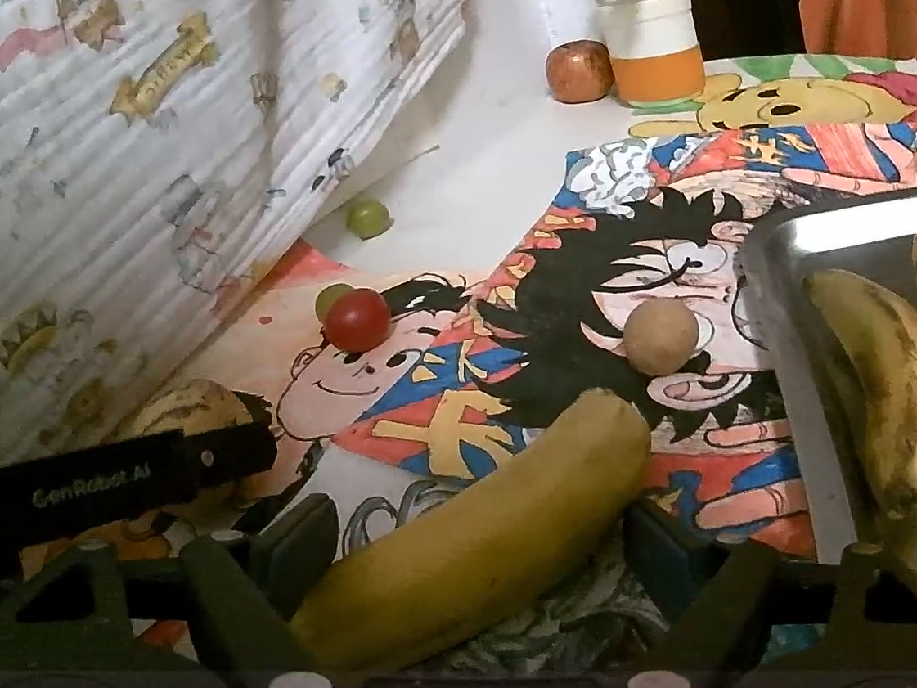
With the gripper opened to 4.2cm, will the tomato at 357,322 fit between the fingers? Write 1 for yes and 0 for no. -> 1
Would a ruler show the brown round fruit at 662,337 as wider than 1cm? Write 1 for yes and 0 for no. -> 1
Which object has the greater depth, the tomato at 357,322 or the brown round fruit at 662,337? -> tomato
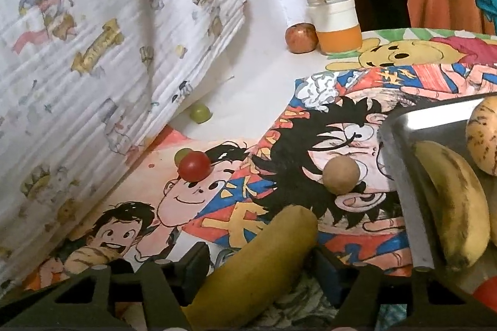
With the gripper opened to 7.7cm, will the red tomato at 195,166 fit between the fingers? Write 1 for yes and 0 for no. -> 1
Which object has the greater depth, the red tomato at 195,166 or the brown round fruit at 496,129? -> red tomato
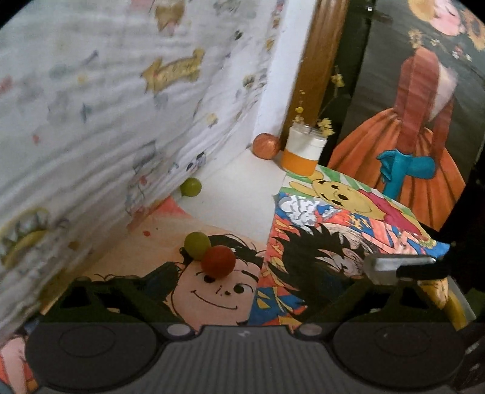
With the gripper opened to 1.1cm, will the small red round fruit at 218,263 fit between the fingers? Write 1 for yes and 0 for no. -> 0
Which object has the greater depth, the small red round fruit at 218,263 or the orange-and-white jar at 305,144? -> orange-and-white jar
